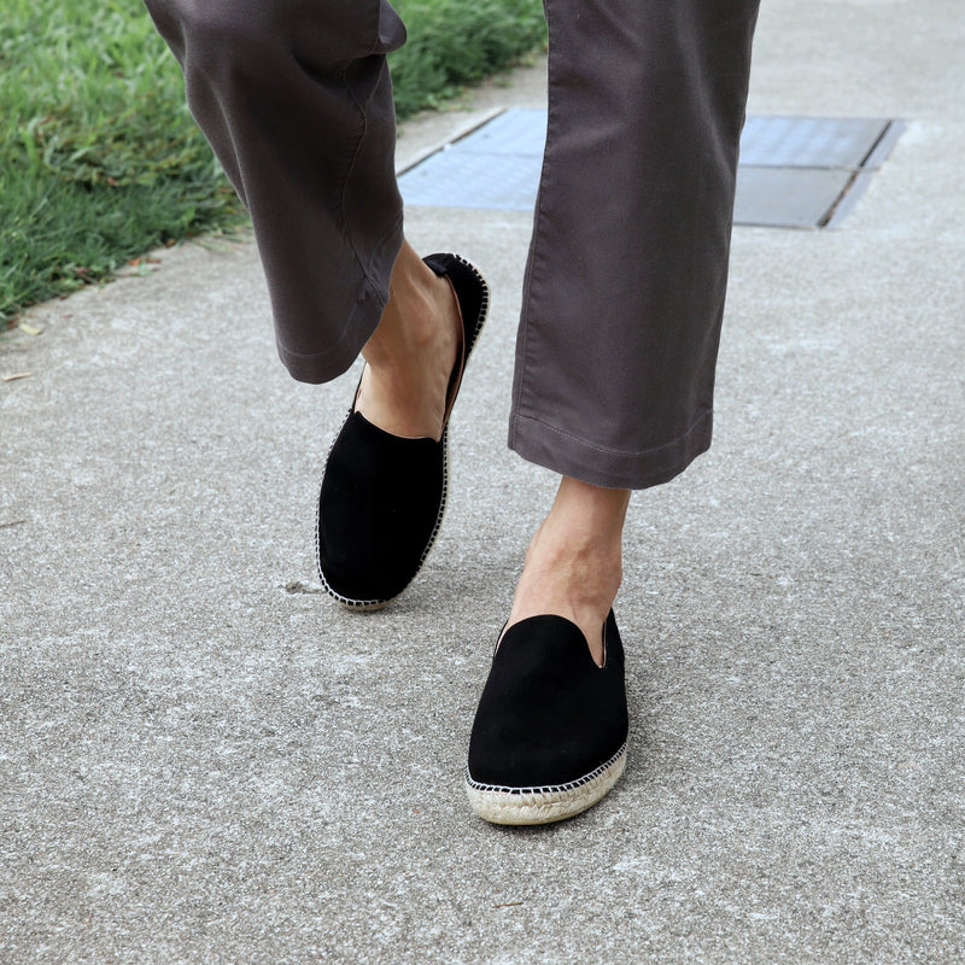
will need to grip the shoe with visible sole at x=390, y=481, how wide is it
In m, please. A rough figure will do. Just about 0.1 m.
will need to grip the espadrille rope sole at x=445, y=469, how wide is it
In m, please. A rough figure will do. Just about 0.1 m.
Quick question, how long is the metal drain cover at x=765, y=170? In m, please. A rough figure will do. Approximately 0.7 m.
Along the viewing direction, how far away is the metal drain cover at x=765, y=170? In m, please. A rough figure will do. Roughly 2.6 m.
